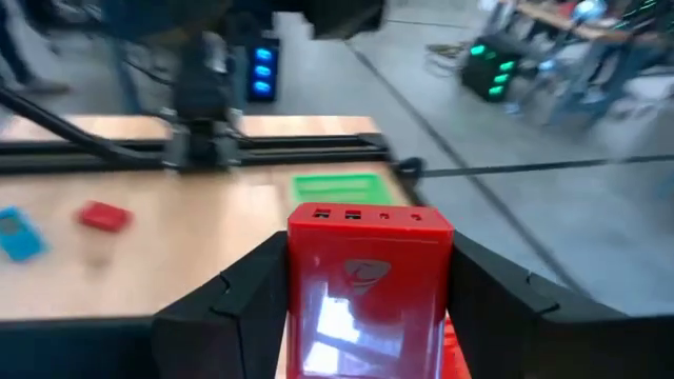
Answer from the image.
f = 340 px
Do you think the red block at (x=368, y=284) or pixel (x=132, y=124) is closer to the camera?
red block at (x=368, y=284)
which of pixel (x=439, y=159) and pixel (x=549, y=132) does the camera see from farther away
pixel (x=549, y=132)
Please report the distance between the lens and pixel (x=335, y=47). Give it in meters. Digits only.
3.88
Pixel (x=488, y=19) is how far from the camera? Give it in meters. Digits only.
3.60
What's the depth to pixel (x=572, y=107)? Give it in meters. Digits only.
3.21
What is the true 3D distance from pixel (x=549, y=132) to the red block at (x=368, y=284)? Give it in meters. Digits only.
3.52
What's the z-distance of pixel (x=494, y=100) from the camera? Give it in meters. Digits only.
3.37
Not the pixel distance, the real one: how far is pixel (x=132, y=124) from pixel (x=572, y=107)? Give it in meters. Digits only.
3.71
